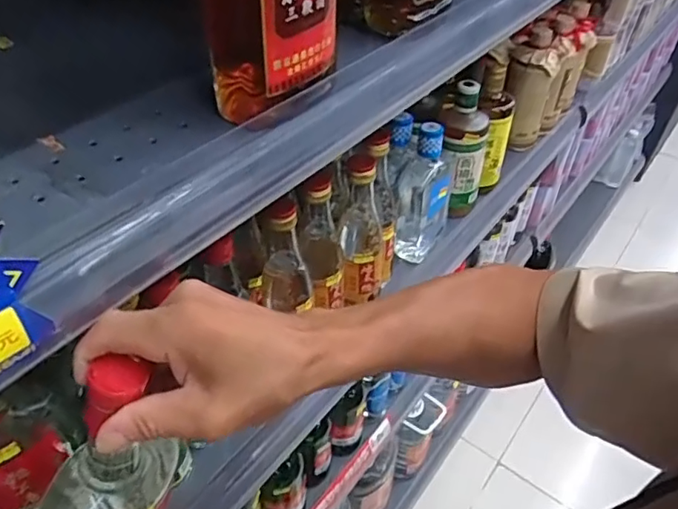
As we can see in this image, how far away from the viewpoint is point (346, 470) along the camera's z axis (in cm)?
88.4

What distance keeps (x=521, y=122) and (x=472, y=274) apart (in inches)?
24.44

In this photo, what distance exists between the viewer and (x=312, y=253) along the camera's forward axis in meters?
0.58

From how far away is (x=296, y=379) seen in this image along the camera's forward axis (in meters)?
0.30

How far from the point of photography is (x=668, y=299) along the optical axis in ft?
1.00

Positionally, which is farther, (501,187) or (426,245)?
(501,187)

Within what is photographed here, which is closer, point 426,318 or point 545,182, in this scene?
point 426,318

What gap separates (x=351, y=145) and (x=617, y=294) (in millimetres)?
208

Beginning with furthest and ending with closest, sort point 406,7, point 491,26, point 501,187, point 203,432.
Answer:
point 501,187 → point 491,26 → point 406,7 → point 203,432

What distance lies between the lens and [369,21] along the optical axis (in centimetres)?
47.3

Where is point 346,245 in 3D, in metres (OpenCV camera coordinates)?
(0.008, -0.009, 0.604)

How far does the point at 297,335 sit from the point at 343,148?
16.4 cm

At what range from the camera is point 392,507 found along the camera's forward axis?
117.6cm

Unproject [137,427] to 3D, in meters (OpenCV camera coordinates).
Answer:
(-0.101, 0.087, 0.283)

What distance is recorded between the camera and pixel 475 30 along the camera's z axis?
0.51 metres

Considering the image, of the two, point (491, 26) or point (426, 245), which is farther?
point (426, 245)

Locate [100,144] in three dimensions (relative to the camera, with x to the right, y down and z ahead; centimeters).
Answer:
(-14.3, -6.6, 33.9)

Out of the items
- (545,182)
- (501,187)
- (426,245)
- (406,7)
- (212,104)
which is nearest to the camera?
(212,104)

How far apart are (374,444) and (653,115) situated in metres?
1.59

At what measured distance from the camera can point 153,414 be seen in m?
0.28

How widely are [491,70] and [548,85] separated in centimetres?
19.9

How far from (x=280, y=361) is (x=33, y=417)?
0.901 ft

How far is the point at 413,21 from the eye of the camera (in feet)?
1.46
